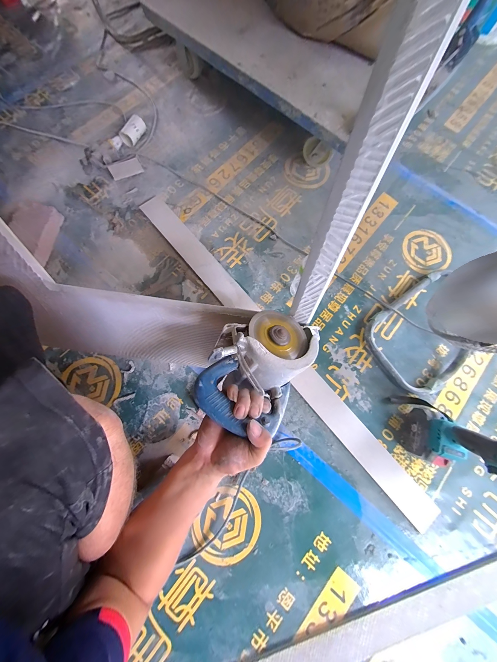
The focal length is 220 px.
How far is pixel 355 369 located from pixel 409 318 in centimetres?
22.8

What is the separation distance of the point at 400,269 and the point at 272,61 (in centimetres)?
75.0

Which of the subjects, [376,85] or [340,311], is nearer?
[376,85]

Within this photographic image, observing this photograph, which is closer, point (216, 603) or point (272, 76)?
point (216, 603)

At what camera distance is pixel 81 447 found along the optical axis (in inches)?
7.92

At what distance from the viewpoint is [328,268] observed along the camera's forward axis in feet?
0.936

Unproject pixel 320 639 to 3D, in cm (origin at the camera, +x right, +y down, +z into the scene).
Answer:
(15.8, 67.8, 48.6)

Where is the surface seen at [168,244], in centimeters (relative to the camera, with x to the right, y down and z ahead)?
(-25.3, -27.4, 70.2)

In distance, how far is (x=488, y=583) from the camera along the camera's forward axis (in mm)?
509

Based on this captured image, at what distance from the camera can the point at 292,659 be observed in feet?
1.571

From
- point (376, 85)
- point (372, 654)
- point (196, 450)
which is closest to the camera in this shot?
point (376, 85)

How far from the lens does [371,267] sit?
70.7cm

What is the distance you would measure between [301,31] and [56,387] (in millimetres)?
1143

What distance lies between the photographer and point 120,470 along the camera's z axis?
0.803ft

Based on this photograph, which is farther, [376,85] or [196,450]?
[196,450]

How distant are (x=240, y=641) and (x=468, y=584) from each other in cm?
52.6

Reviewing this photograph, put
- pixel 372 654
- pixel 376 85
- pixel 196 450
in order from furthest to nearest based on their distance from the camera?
pixel 372 654 → pixel 196 450 → pixel 376 85

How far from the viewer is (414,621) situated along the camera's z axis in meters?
0.494

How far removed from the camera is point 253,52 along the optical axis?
69.8cm

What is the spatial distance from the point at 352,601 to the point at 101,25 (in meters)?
2.132

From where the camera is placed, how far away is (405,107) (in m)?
0.165

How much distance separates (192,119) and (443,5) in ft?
3.228

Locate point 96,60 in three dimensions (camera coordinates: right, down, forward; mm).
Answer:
(-598, -1068, 874)
